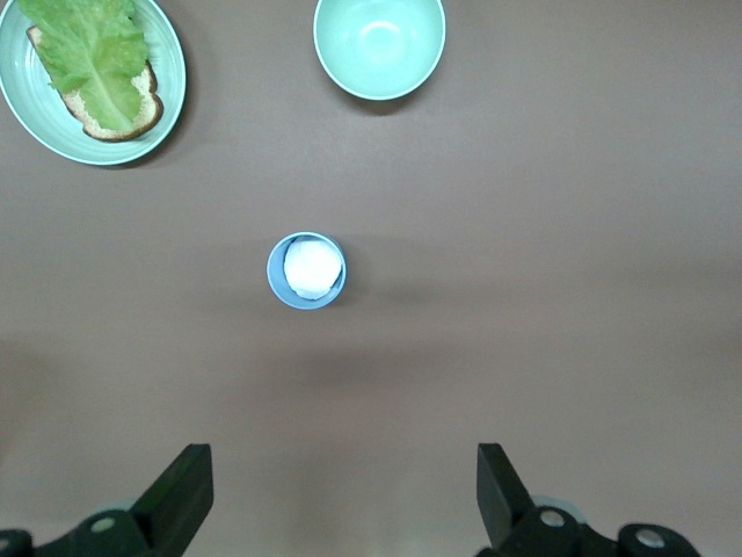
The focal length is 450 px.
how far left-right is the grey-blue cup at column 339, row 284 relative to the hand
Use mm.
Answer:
Left: 30 mm.
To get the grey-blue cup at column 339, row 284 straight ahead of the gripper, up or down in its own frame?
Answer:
Up.
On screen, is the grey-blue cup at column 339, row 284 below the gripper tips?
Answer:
No.
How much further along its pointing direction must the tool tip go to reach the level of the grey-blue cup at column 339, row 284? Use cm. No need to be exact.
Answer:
34 cm.
